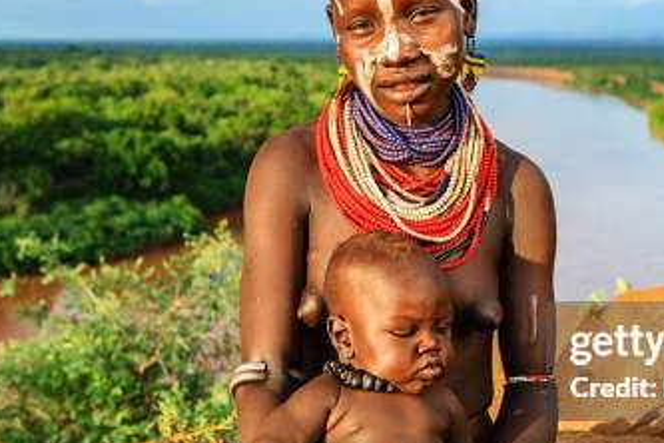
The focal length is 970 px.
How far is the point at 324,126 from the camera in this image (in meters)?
2.81

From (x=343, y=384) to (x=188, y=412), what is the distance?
4.32 meters

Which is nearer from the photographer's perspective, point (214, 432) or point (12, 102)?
point (214, 432)

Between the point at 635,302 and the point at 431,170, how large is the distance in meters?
7.88

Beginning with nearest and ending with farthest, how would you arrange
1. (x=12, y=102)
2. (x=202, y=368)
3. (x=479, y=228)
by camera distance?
(x=479, y=228), (x=202, y=368), (x=12, y=102)

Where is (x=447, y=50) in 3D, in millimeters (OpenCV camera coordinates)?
(305, -450, 2542)

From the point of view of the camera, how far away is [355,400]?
2.36 meters

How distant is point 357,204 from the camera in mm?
2676

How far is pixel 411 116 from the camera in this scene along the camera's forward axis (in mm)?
2675

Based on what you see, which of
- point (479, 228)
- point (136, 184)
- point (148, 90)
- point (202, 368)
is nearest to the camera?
point (479, 228)

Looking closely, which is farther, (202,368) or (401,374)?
(202,368)

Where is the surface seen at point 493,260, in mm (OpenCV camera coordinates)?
(466, 112, 2774)

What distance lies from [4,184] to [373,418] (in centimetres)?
2146

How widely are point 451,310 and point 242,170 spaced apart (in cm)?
2530

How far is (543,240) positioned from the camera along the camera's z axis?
281 cm

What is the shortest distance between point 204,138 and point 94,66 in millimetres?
32079

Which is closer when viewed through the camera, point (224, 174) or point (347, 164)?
point (347, 164)

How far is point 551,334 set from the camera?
286 cm

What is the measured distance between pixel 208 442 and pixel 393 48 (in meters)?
3.90

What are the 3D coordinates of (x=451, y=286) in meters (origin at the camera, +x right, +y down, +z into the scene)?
(0.33, 0.18, 2.65)

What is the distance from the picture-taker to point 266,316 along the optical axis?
2.64 metres

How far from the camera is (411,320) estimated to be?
2.23m

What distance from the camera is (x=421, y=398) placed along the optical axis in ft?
7.87
